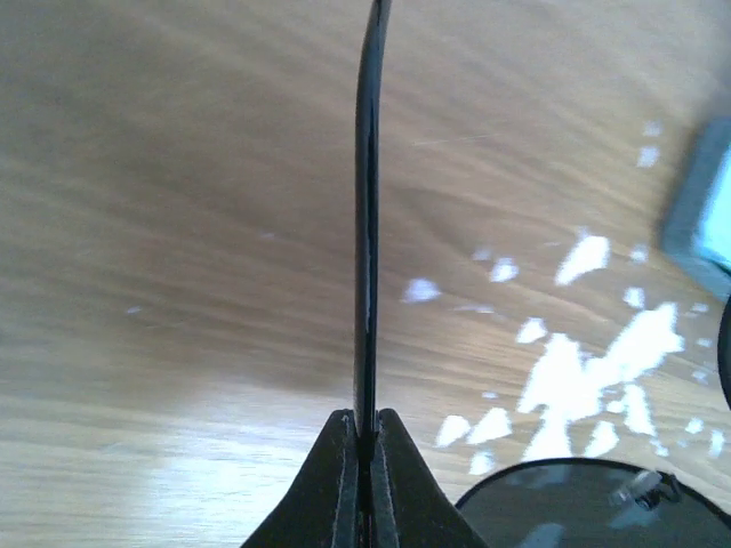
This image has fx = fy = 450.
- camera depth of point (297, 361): 130 millimetres
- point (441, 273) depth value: 147 millimetres
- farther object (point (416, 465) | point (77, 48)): point (77, 48)
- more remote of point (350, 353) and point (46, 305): point (350, 353)
